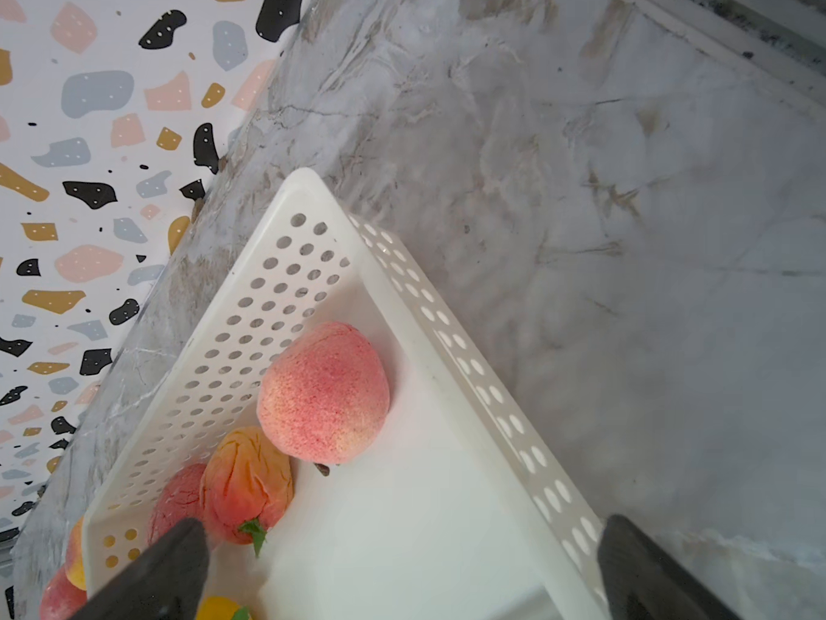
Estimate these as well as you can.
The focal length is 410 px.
Is the closest approach of the TCP's axis to the orange peach at 324,400 within 3cm?
No
How far past the fingertips, in the pointing direction, is the orange peach at 324,400?
9.9cm
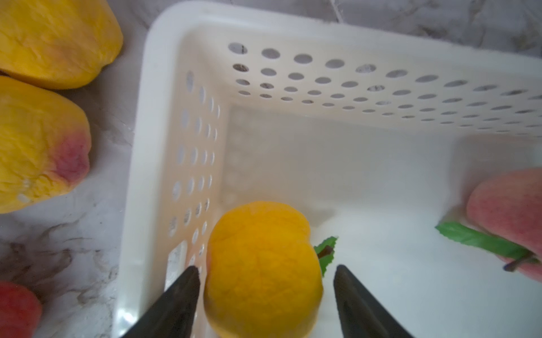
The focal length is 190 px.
How far past the fingertips, in the pointing direction, is the white basket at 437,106?
5.6cm
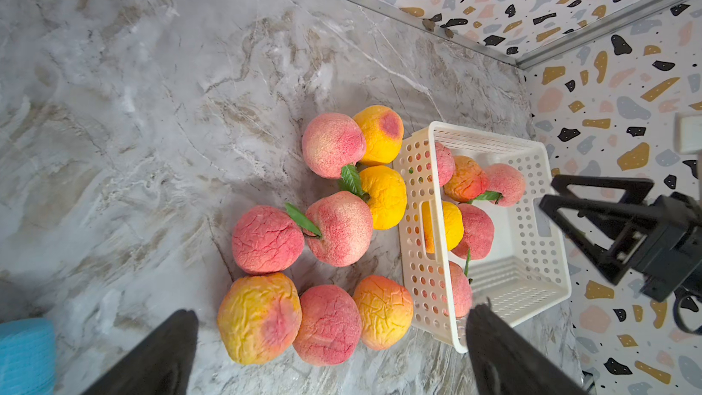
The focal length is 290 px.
How far past the fingertips, in the pointing direction, is the pink-red peach at 326,340?
10.1cm
